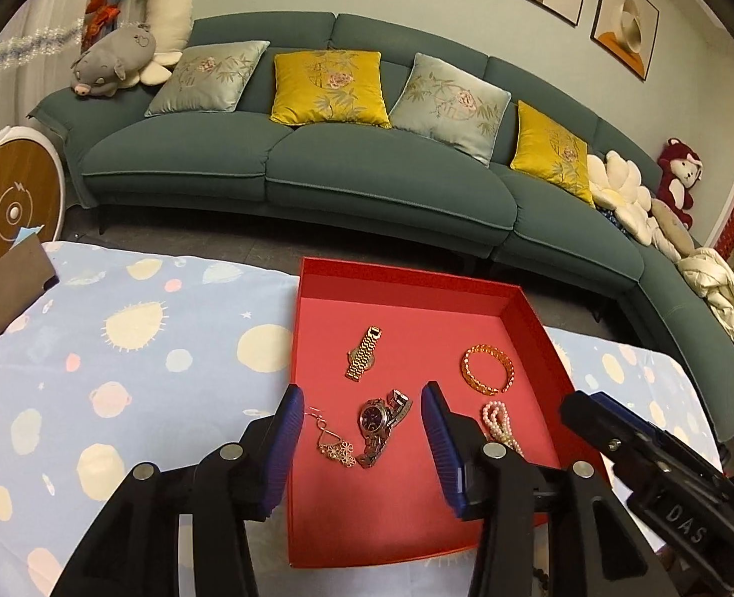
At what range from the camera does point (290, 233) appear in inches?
42.55

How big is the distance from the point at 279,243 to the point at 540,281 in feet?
3.609

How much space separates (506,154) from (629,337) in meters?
1.043

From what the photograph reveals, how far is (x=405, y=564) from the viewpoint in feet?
0.473

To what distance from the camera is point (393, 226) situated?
837mm

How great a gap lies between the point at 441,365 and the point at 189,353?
0.737 ft

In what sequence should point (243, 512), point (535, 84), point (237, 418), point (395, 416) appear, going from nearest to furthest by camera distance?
1. point (243, 512)
2. point (237, 418)
3. point (395, 416)
4. point (535, 84)

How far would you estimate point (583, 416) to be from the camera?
0.111 meters

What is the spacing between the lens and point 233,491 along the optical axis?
61 millimetres

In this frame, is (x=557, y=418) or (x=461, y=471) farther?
(x=557, y=418)

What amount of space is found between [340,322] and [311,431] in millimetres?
112

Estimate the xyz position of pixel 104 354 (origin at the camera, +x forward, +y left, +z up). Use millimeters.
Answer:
(197, 232, -46)

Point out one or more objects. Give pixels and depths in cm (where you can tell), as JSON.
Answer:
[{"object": "flower earring chain", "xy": [333, 442]}, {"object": "gold bracelet", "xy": [488, 369]}, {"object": "silver watch", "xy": [379, 427], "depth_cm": 20.5}, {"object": "gold watch", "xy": [364, 352], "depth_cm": 26.1}, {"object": "red tray", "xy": [307, 329], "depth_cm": 27.3}, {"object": "pearl bracelet", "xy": [501, 422]}]

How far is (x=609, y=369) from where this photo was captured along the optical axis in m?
0.328

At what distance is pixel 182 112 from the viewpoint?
2.750ft

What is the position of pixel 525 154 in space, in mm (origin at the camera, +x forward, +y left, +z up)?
(1020, -628, 580)

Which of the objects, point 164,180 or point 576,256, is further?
point 576,256

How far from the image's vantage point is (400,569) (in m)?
0.141
